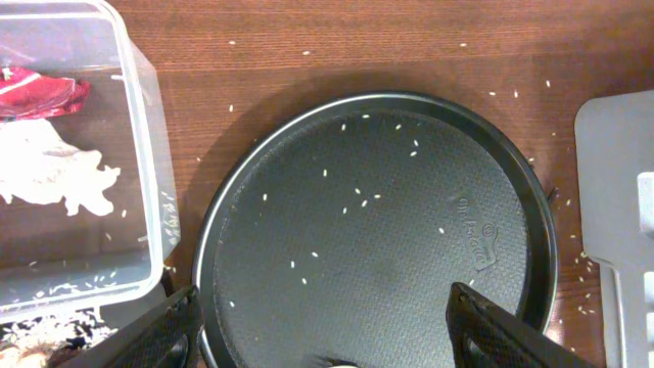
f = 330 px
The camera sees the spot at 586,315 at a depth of 38.1 cm.
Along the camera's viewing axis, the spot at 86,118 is 28.4 cm out.
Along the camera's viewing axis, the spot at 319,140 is 31.3 cm out.
